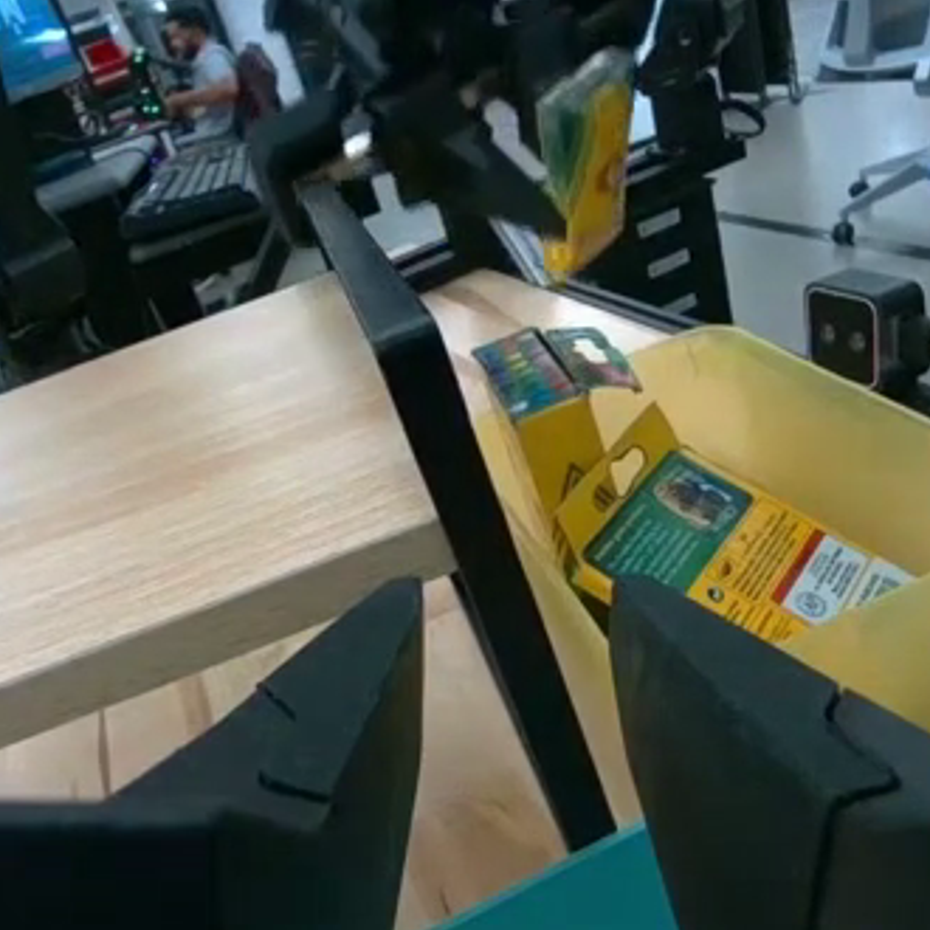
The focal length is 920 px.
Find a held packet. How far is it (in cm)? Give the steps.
Position in the image: (587, 128)
Opposite edges: (545, 166), (624, 166)
Size in pixels = 624 - 545 = 79 px
Real size: about 2.7 cm
Distance from the camera = focal length * real size / size in pixels = 920 * 2.7 / 79 = 31.4 cm
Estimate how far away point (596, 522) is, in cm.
32.1
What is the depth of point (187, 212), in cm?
105.0
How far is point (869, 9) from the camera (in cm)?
258.1
